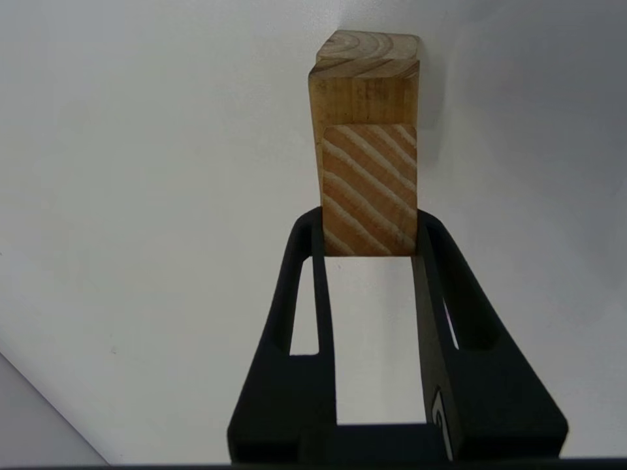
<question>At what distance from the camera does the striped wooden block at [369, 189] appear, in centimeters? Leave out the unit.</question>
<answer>10.4</answer>
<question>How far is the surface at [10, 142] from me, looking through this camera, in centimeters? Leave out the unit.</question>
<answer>22.8</answer>
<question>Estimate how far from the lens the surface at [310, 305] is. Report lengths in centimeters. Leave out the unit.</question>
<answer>24.2</answer>
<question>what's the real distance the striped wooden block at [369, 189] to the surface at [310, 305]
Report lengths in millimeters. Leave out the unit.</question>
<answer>148</answer>
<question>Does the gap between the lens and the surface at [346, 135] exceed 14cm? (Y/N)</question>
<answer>N.</answer>
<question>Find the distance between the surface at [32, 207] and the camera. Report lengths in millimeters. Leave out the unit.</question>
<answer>260</answer>
